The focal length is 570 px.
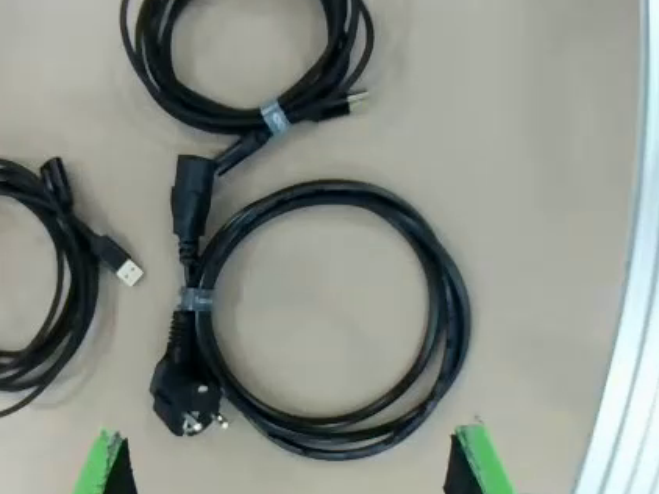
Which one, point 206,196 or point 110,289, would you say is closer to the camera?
point 206,196

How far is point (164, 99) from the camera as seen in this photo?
1.022ft

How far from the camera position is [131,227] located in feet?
1.07

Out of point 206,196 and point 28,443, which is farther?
point 28,443

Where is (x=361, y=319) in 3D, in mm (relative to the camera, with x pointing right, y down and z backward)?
(18, 41, -320)

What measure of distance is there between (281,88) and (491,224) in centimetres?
14.4

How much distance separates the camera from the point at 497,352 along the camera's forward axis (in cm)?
31.7

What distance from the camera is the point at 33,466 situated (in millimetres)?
328

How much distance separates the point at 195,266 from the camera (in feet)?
1.03

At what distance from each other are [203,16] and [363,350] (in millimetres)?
225

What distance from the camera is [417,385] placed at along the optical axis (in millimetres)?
319

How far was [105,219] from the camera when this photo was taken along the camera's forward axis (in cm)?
32.8

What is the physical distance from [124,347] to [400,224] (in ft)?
0.59

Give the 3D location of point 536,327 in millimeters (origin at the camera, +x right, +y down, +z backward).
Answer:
(122, 45, -316)

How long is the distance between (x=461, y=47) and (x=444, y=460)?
0.807ft

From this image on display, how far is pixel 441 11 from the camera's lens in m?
0.32

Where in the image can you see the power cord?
(333, 318)
